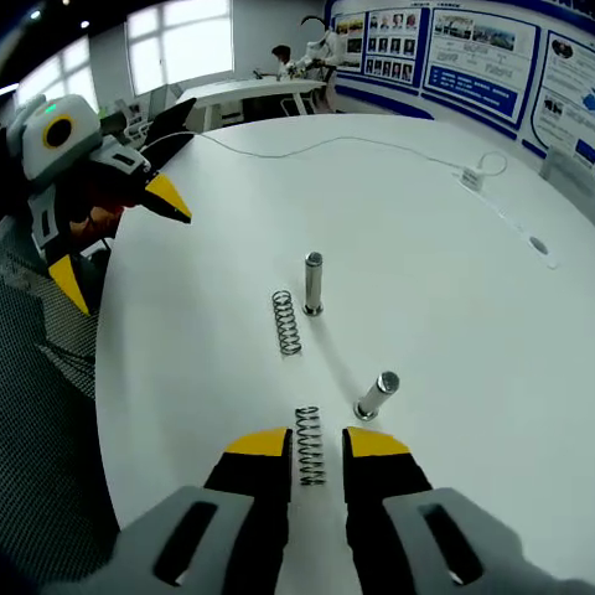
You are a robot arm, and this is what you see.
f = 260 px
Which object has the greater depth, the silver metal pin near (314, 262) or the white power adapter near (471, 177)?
The white power adapter
